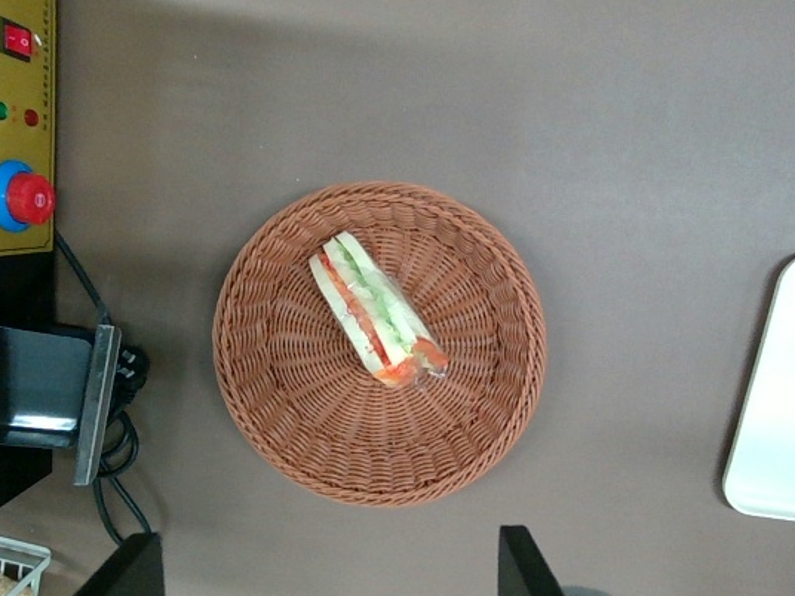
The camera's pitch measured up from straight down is 9°.
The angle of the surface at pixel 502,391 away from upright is 29°.
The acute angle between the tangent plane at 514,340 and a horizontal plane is 63°.
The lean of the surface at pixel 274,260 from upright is 28°.
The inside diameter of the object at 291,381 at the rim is 273 mm.
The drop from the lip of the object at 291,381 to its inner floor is 44 mm.
